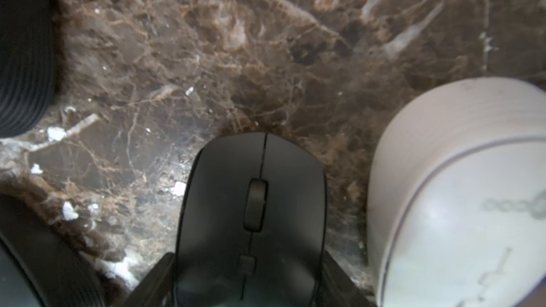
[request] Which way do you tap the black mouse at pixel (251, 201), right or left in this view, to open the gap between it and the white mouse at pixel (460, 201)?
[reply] left
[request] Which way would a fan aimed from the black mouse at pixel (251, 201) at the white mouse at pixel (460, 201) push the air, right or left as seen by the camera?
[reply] right
